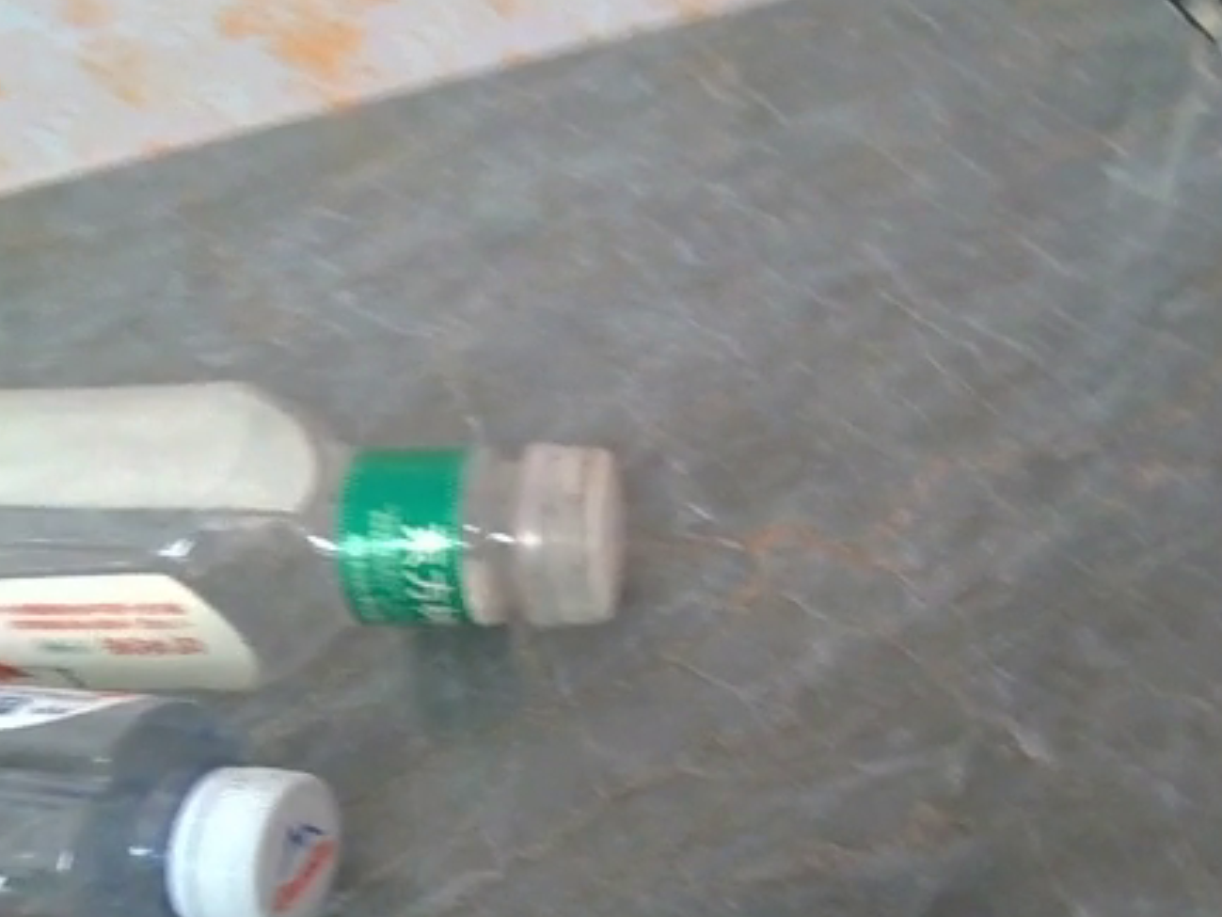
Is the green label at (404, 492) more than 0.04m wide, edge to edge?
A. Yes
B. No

B.

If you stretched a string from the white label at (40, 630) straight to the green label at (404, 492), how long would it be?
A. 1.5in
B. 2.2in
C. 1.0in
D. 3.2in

D.

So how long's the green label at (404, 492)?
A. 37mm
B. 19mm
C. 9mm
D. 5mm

A.

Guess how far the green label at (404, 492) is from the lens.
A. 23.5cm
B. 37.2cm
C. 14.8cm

A.

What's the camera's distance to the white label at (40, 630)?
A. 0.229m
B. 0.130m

A.

